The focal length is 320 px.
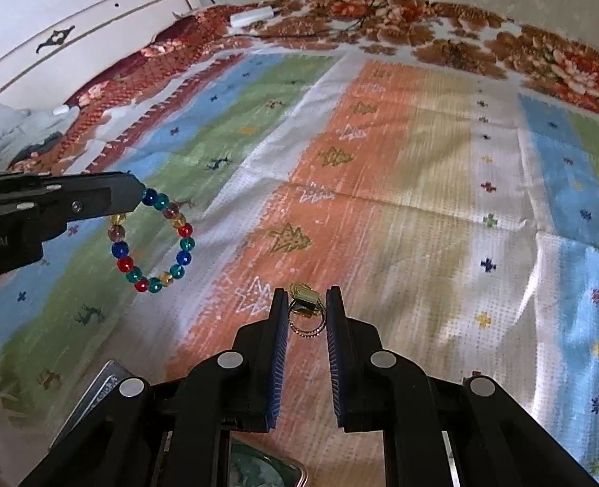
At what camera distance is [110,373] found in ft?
0.56

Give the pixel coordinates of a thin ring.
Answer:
(305,306)

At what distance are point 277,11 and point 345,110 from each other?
0.67m

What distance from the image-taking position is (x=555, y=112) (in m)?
0.43

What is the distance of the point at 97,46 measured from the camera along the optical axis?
0.71 metres

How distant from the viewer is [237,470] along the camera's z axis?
0.18 meters

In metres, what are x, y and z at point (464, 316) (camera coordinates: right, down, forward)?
(0.135, 0.062, 0.236)

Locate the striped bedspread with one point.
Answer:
[417,175]

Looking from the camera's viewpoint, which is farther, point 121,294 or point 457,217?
point 457,217

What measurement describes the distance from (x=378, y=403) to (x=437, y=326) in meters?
0.19

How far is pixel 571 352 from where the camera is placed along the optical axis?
0.19m

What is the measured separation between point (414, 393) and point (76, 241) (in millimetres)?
403

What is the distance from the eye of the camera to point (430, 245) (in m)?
0.28

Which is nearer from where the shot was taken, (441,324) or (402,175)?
(441,324)

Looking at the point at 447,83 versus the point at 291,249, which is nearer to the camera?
the point at 291,249

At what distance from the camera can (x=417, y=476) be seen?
44 millimetres

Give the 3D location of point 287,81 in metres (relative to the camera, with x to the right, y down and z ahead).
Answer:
(-0.024, -0.299, 0.541)

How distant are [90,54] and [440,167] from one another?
1.01 metres

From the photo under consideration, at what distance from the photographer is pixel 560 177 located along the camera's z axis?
1.043 ft
